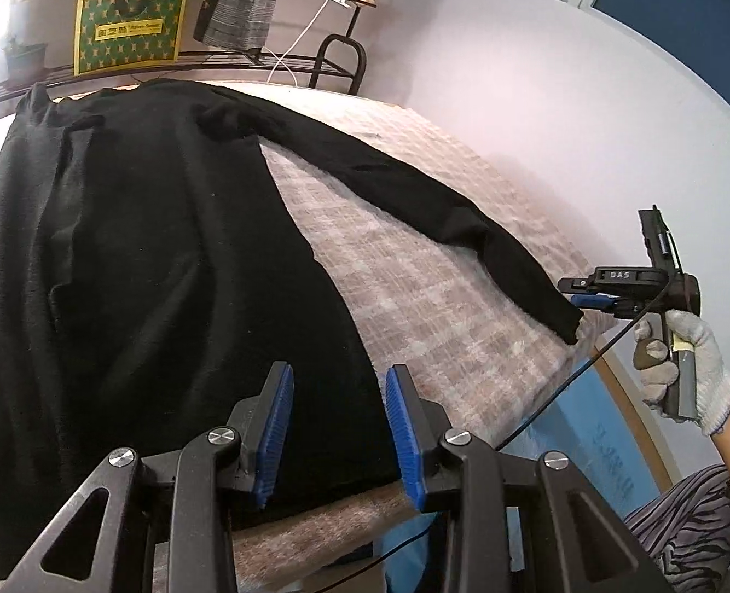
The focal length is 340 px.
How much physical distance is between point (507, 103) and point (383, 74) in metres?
0.682

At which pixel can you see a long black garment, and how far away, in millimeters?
[139, 281], 180 millimeters

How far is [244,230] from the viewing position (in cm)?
23.4

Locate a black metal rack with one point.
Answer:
[249, 56]

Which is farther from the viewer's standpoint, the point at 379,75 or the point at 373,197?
the point at 379,75

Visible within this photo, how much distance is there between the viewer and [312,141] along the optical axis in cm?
36.6

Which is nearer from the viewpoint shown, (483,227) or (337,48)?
(483,227)

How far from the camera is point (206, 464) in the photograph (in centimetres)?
6.5

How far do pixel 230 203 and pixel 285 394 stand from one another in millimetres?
196

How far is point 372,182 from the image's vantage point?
35.2 cm

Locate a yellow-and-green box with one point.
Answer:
(131, 24)

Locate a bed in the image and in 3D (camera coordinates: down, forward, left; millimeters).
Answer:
[434,248], at (-48, 336, -70)

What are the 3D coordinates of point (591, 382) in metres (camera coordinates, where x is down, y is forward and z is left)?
(0.250, 0.820, -0.674)

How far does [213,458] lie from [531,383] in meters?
0.264

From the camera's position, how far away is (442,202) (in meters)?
0.381

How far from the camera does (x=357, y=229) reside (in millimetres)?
310

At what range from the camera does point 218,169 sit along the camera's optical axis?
27.1 cm

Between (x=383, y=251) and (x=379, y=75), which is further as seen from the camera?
(x=379, y=75)

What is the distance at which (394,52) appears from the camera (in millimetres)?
1260

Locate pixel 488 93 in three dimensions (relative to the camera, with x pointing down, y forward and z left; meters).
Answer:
(-0.711, 0.997, -0.454)

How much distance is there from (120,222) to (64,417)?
150 mm
